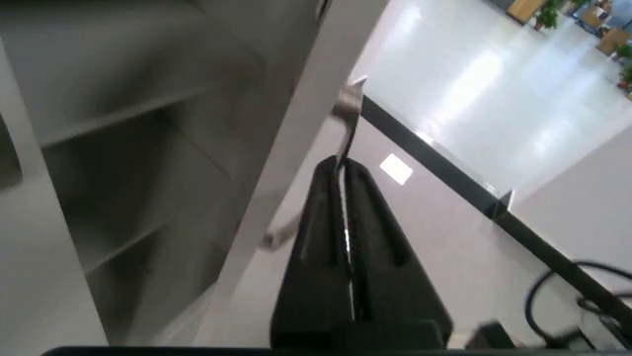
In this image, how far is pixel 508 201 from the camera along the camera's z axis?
4.428 ft

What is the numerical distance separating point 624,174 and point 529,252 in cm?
43.7

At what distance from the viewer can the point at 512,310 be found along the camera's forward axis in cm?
109.7

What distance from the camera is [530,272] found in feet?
4.064

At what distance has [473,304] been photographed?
3.476 ft

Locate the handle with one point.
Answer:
[345,113]

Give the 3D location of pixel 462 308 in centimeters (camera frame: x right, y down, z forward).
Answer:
(48.4, 41.1, 103.5)

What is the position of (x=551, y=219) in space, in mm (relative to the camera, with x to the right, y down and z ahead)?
(921, 145, 1225)

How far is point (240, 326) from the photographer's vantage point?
69.0cm

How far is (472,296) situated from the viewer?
3.540ft

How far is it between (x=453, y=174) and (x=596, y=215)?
1.787ft

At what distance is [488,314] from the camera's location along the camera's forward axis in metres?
1.048

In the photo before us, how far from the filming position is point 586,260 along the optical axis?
1.196 m

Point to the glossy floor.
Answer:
(473, 89)
